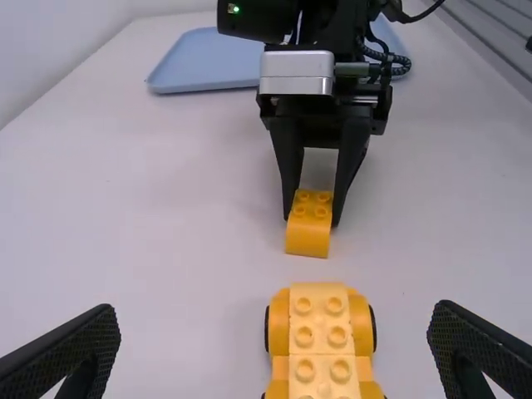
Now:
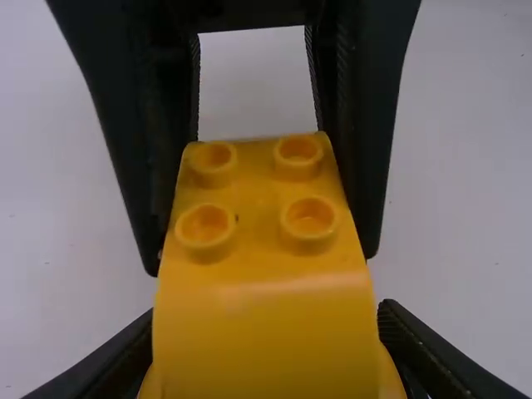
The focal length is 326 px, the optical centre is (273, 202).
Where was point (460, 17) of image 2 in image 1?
[459, 136]
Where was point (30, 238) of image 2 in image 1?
[178, 309]
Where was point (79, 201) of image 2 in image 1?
[203, 284]
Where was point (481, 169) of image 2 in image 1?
[465, 270]
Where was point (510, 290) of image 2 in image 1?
hidden
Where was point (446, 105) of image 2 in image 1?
[444, 217]
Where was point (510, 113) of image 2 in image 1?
[490, 225]
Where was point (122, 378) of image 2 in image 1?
on the gripper
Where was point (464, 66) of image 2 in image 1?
[459, 183]
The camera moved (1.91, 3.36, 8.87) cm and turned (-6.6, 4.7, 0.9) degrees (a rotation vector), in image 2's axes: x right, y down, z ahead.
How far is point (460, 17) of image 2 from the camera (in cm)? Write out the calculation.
Match in image 1: (459, 136)
Lens distortion: small
Without the rotation = (459, 136) rotated by (6.6, -4.7, -0.9) degrees = (429, 97)
Shift in y = 97 - 17 = 80 px
Pixels from centre = 97 - 202 = -105 px
Depth = (focal length × move down - pixels from centre × move ahead) / shift = (326 × 3.36 - (-105) × 8.87) / 80 = (1095.36 - (-931.35)) / 80 = 2026.71 / 80 = 25.3 cm
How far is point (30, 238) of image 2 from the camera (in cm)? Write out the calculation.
Match in image 1: (178, 309)
Lens distortion: small
Without the rotation = (178, 309) rotated by (6.6, -4.7, -0.9) degrees = (153, 273)
Shift in x = 153 - 30 = 123 px
Pixels from centre = 153 - 273 = -120 px
Depth = (focal length × move right - pixels from centre × move ahead) / shift = (326 × 1.91 - (-120) × 8.87) / 123 = (622.66 - (-1064.4)) / 123 = 1687.06 / 123 = 13.7 cm
